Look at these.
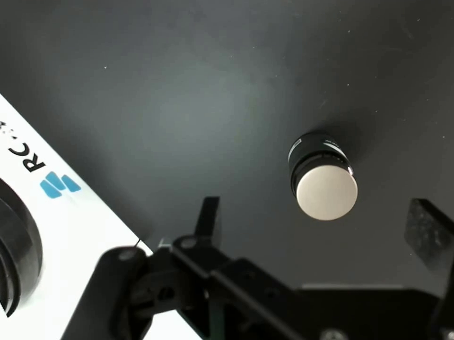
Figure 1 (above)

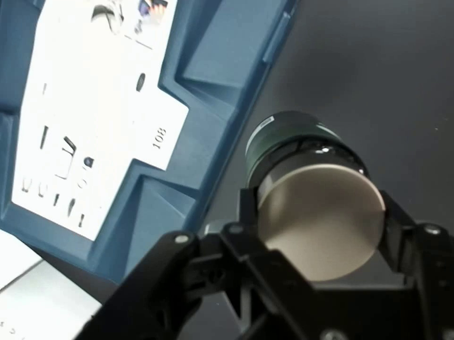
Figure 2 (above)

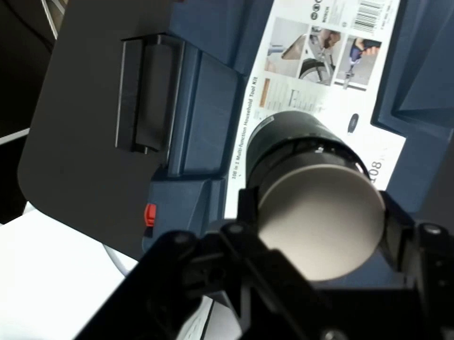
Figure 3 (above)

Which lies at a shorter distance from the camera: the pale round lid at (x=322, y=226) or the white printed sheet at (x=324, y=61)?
The pale round lid
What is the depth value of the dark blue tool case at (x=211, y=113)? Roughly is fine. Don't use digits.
Thirteen inches
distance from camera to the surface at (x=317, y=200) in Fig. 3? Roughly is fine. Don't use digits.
Six inches
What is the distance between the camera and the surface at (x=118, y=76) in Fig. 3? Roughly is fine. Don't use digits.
Sixteen inches
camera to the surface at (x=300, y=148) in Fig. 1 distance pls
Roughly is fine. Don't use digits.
Fourteen inches
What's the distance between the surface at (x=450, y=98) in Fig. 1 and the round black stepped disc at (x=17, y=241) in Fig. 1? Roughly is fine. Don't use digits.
Nineteen inches
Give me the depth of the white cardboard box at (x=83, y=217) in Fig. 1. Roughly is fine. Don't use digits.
Eighteen inches
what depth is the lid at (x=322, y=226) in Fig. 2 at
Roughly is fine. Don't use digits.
Six inches
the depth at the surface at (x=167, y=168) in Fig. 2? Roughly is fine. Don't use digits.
Thirteen inches
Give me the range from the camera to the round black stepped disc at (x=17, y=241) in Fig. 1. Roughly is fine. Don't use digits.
Fourteen inches
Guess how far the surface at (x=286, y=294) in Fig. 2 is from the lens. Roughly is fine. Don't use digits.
Three inches
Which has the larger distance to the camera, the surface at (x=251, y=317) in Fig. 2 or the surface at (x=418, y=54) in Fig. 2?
The surface at (x=418, y=54) in Fig. 2
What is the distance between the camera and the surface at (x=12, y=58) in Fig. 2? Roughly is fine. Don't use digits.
Fourteen inches
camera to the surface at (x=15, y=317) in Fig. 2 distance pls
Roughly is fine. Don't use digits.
Eighteen inches
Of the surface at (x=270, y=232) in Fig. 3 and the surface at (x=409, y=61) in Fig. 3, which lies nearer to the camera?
The surface at (x=270, y=232) in Fig. 3
